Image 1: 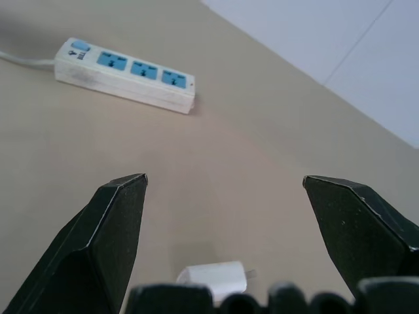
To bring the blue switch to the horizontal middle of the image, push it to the right.
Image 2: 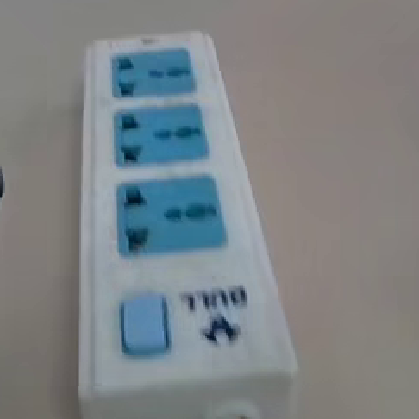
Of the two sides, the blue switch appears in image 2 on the left.
